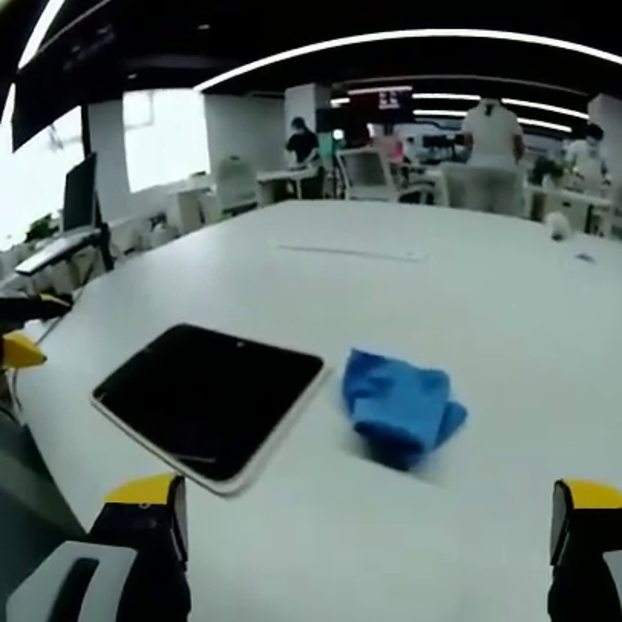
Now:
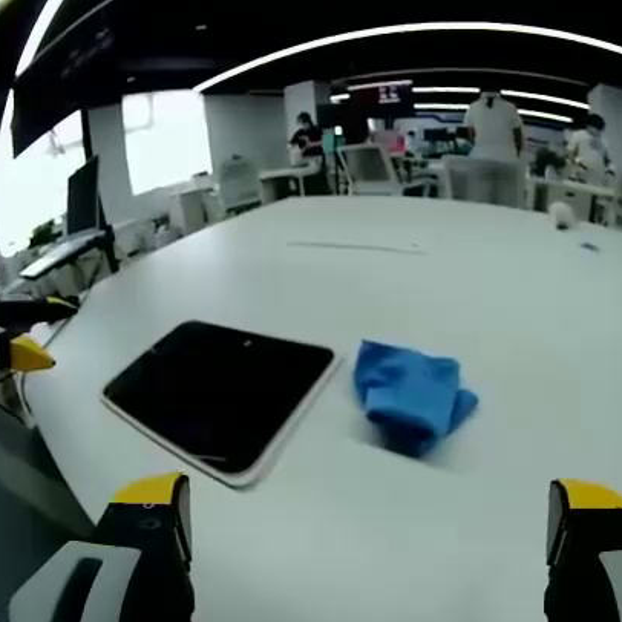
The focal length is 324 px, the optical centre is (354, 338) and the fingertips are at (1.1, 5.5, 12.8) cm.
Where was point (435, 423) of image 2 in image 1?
[423, 436]
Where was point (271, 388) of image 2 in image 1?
[261, 394]
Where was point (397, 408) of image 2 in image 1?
[385, 420]
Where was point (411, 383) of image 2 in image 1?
[399, 395]
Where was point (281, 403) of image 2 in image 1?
[270, 409]
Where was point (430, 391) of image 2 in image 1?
[418, 403]
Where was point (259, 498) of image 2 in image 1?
[248, 505]
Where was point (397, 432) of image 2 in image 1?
[384, 445]
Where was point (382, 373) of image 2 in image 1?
[371, 383]
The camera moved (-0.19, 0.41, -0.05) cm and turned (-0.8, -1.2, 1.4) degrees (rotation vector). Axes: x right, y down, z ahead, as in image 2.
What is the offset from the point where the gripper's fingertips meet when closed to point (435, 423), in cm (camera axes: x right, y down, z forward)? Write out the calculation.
Match in image 1: (423, 436)
Lens distortion: small
Without the rotation = (423, 436) rotated by (0.8, 1.2, -1.4) degrees = (432, 430)
Disparity in y = 430 - 423 = 7 px, too small to triangulate
Estimated depth ~ 20.0 cm
Right of the camera ~ 5.2 cm
Down from the camera ~ 5.5 cm
Offset = (right, down, depth) - fingertips = (5.2, 5.5, 20.0) - (1.1, 5.5, 12.8) = (4.1, 0.0, 7.2) cm
Is that point where the fingertips would close? no
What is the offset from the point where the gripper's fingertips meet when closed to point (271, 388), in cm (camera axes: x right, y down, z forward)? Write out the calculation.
Match in image 1: (261, 394)
Lens distortion: small
Without the rotation = (261, 394) rotated by (0.8, 1.2, -1.4) degrees = (270, 391)
Disparity in y = 391 - 388 = 3 px, too small to triangulate
Estimated depth ~ 27.5 cm
Right of the camera ~ -7.3 cm
Down from the camera ~ 4.3 cm
Offset = (right, down, depth) - fingertips = (-7.3, 4.3, 27.5) - (1.1, 5.5, 12.8) = (-8.4, -1.2, 14.7) cm
Is that point where the fingertips would close? no
